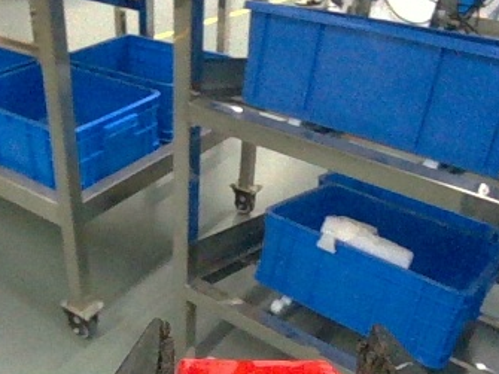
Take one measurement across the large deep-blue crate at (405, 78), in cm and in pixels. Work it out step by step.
Physical size: about 18.0 cm
Opposite edges: (394, 146), (415, 27)
Apparent size = sqrt((415 - 394)^2 + (146 - 27)^2) = 121 px
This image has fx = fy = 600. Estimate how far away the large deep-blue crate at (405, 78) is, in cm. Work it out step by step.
Depth = focal length * physical size / apparent size = 600 * 18.0 / 121 = 89.3 cm
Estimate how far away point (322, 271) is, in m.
1.200
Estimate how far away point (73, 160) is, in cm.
128.0
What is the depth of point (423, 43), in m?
0.857
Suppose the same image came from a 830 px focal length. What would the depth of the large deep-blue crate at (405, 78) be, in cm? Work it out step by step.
Depth = focal length * physical size / apparent size = 830 * 18.0 / 121 = 123.5 cm
